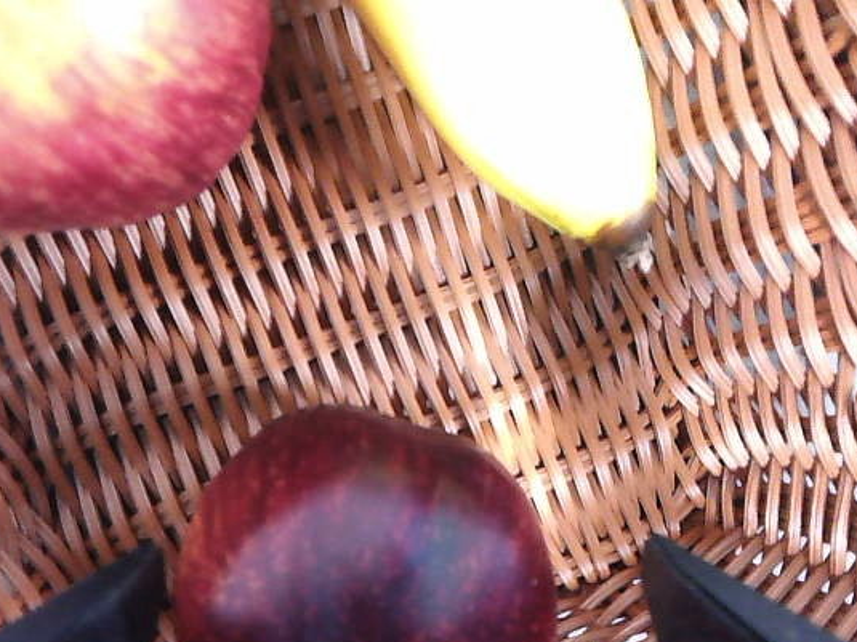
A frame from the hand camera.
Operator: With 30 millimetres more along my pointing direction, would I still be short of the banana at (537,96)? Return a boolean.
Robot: False
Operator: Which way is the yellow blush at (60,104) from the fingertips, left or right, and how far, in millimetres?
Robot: Maybe 42 millimetres left.
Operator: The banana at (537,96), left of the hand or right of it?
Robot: Hmm, right.
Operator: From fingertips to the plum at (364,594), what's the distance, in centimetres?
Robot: Around 3.0 centimetres to the plum at (364,594).
